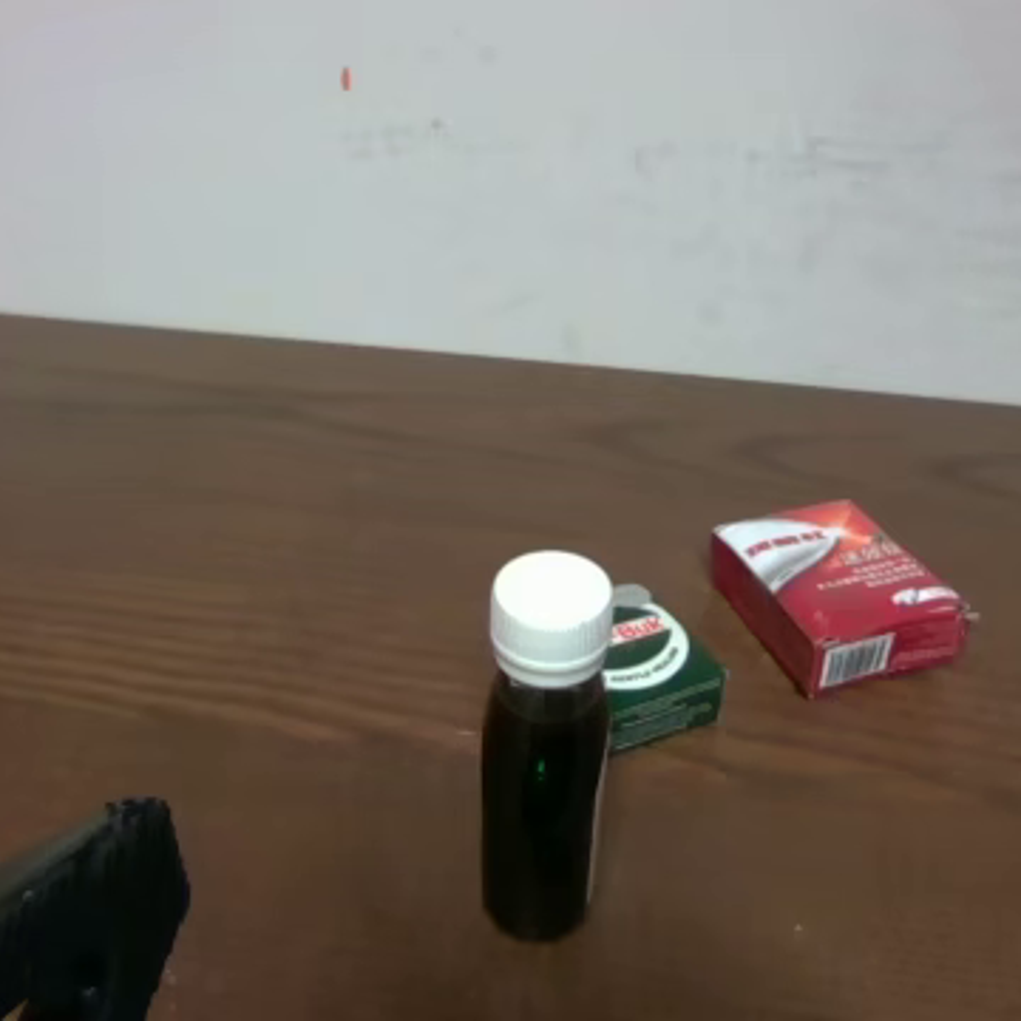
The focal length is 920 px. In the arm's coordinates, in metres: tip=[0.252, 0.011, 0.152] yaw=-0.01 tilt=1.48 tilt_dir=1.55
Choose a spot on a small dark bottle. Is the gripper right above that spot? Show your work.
Small dark bottle: at (548, 599)
Spot straight below the gripper: below the image
Error right in the image ≈ -0.006 m
Error up in the image ≈ 0.109 m
Image right, in the arm's axes = (cos(yaw), sin(yaw)) = (cos(-0.01), sin(-0.01)) = (1.000, -0.010)
Image up, in the arm's axes = (-sin(yaw), cos(yaw)) = (0.010, 1.000)
Move = error right · image right + error up · image up = -0.006 · (1.000, -0.010) + 0.109 · (0.010, 1.000) = (-0.005, 0.109) m
Goal = tip + move = (0.252, 0.011) + (-0.005, 0.109) = (0.247, 0.120) m
Distance to move = √((-0.005)² + 0.109²) = 0.109 m
Lined up (within 0.02 m)? 0.109 ≥ 0.02, so no
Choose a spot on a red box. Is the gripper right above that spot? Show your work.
Red box: at (857, 619)
Spot straight below the gripper: below the image
Error right in the image ≈ 0.111 m
Error up in the image ≈ 0.213 m
Image right, in the arm's axes = (cos(yaw), sin(yaw)) = (cos(-0.01), sin(-0.01)) = (1.000, -0.010)
Image up, in the arm's axes = (-sin(yaw), cos(yaw)) = (0.010, 1.000)
Move = error right · image right + error up · image up = 0.111 · (1.000, -0.010) + 0.213 · (0.010, 1.000) = (0.113, 0.212) m
Goal = tip + move = (0.252, 0.011) + (0.113, 0.212) = (0.365, 0.223) m
Distance to move = √(0.113² + 0.212²) = 0.240 m
Lined up (within 0.02 m)? 0.240 ≥ 0.02, so no
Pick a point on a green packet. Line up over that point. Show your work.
Green packet: at (662, 670)
Spot straight below the gripper: below the image
Error right in the image ≈ 0.035 m
Error up in the image ≈ 0.183 m
Image right, in the arm's axes = (cos(yaw), sin(yaw)) = (cos(-0.01), sin(-0.01)) = (1.000, -0.010)
Image up, in the arm's axes = (-sin(yaw), cos(yaw)) = (0.010, 1.000)
Move = error right · image right + error up · image up = 0.035 · (1.000, -0.010) + 0.183 · (0.010, 1.000) = (0.037, 0.183) m
Goal = tip + move = (0.252, 0.011) + (0.037, 0.183) = (0.289, 0.194) m
Distance to move = √(0.037² + 0.183²) = 0.187 m
Lined up already (within 0.02 m)? 0.187 ≥ 0.02, so no
